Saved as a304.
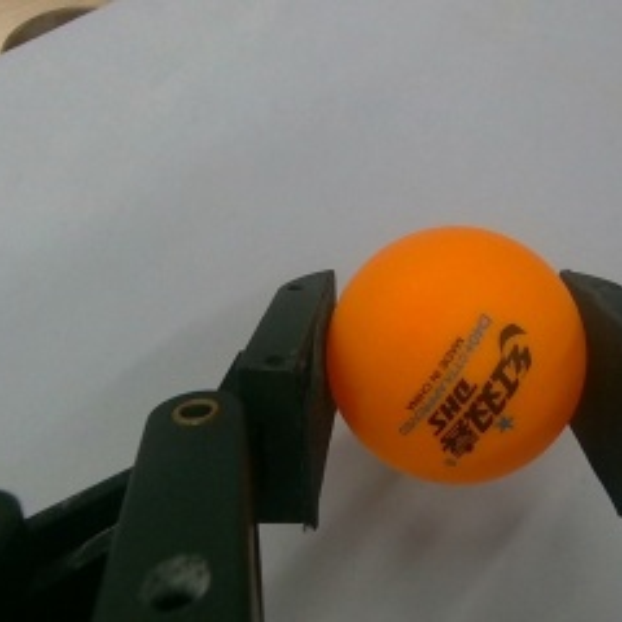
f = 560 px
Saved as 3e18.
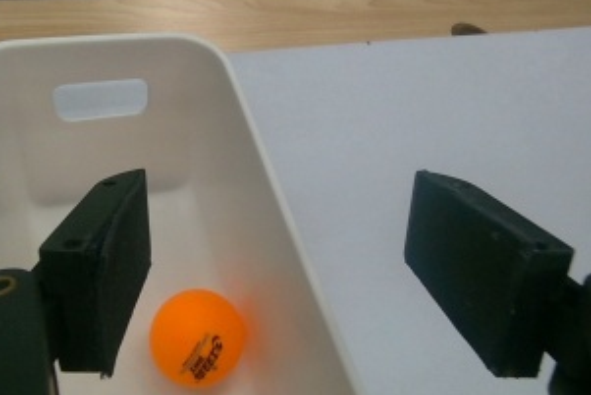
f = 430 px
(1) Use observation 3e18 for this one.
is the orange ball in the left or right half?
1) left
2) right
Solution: 1
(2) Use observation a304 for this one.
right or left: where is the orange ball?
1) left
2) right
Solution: 2
